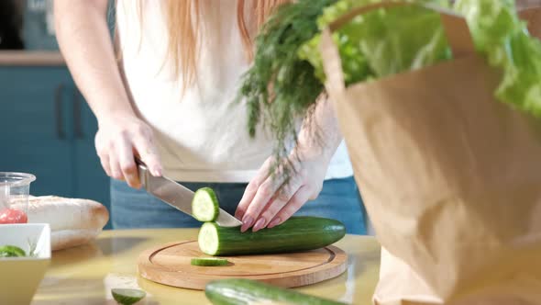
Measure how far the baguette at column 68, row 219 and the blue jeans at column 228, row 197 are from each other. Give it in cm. 28 centimetres
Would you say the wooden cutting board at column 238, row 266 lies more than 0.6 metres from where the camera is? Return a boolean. true
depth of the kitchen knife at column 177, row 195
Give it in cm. 169 centimetres
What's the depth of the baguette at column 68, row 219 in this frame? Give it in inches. 67 inches
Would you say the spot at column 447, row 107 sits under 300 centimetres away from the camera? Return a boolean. true
